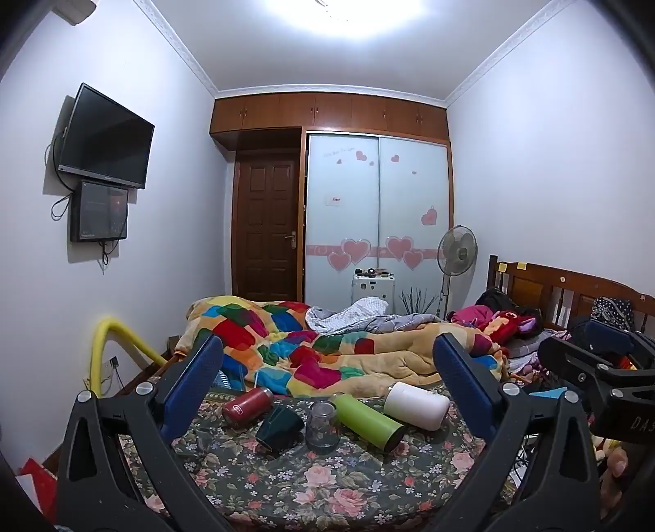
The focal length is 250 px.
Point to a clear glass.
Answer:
(321, 425)

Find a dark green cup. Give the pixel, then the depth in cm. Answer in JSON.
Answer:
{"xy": [281, 428], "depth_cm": 39.4}

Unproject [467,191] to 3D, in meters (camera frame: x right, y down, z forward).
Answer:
(1.297, -0.675, 2.029)

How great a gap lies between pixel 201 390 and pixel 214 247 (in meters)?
2.87

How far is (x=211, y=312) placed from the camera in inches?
40.06

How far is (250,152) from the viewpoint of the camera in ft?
9.36

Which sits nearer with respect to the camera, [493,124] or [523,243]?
[523,243]

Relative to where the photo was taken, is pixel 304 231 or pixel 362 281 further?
pixel 304 231

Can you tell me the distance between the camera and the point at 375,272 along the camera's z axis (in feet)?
7.17

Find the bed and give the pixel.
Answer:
(287, 483)

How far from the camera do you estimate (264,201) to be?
114.88 inches

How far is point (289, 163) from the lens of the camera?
2.88 m

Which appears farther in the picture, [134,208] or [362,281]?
[362,281]

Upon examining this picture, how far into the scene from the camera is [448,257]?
186.7 centimetres

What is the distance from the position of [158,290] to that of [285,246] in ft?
5.45

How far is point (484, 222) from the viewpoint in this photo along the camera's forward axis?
1.79 meters

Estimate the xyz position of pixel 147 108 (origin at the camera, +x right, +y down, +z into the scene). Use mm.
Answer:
(-1216, -1037, 1109)

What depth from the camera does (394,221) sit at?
2.36 metres

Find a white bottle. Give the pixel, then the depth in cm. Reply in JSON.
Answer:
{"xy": [415, 405], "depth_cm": 43.3}

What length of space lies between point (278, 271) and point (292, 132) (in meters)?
1.62

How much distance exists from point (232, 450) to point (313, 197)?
87.18 inches

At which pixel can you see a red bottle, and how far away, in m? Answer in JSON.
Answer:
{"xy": [247, 405], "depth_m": 0.457}

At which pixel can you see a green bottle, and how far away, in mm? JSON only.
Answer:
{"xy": [369, 422], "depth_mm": 413}
